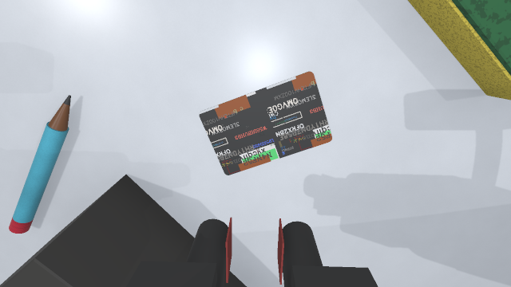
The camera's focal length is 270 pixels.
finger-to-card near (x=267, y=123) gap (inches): 3.8
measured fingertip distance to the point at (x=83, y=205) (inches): 6.9
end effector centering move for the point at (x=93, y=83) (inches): 4.6 left, 2.3 up
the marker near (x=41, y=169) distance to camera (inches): 7.8
